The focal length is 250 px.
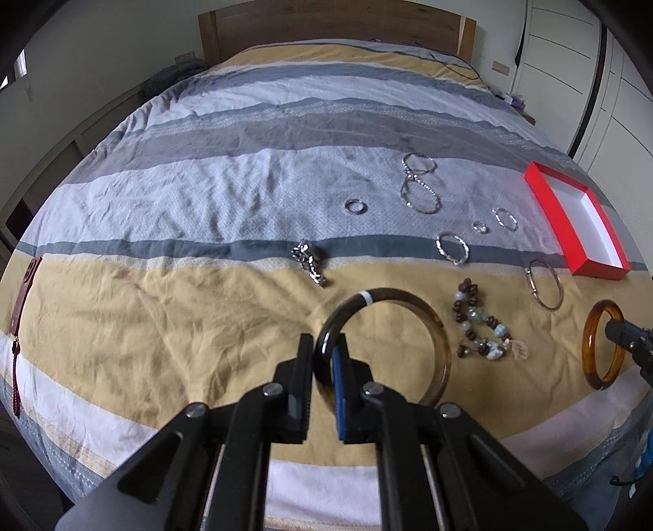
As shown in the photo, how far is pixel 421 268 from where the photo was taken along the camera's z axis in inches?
8.48

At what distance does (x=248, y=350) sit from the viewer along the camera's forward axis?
177mm

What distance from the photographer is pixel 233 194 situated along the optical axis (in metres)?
0.279

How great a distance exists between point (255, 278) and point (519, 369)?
252 mm

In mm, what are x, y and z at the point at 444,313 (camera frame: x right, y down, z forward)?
(101, 32, 190)

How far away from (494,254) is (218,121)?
1.869ft

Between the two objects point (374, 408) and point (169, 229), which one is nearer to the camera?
point (374, 408)

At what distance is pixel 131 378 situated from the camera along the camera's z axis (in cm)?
16.1

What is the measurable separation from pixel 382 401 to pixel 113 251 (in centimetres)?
33.5

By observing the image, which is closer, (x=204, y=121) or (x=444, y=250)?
(x=444, y=250)

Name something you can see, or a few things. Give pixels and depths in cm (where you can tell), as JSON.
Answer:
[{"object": "silver chain necklace", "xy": [416, 184]}, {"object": "twisted silver bracelet", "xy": [452, 247]}, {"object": "dark brown bangle", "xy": [433, 327]}, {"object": "metal wristwatch", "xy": [309, 262], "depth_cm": 22.1}, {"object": "small silver ring", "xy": [356, 206]}, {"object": "thin silver hoop", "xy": [505, 219]}]

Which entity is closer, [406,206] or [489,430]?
[489,430]

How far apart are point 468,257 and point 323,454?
22.3cm

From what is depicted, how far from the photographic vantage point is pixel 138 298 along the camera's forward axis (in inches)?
7.85

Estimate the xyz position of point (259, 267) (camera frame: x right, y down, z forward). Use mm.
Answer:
(-58, -7, 223)

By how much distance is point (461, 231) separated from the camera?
24.7cm

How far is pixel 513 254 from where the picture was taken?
23.3cm

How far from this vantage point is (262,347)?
178 mm
